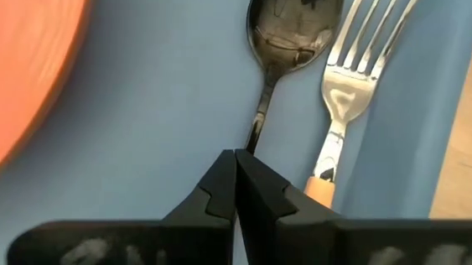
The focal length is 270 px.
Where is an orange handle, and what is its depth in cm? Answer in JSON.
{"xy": [319, 188], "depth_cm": 10.8}
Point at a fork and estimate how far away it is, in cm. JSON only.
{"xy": [350, 83], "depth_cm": 11.9}
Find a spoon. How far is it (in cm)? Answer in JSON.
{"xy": [295, 6], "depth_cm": 11.7}
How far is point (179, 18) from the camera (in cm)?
12.8
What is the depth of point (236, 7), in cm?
12.8
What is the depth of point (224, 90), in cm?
12.4
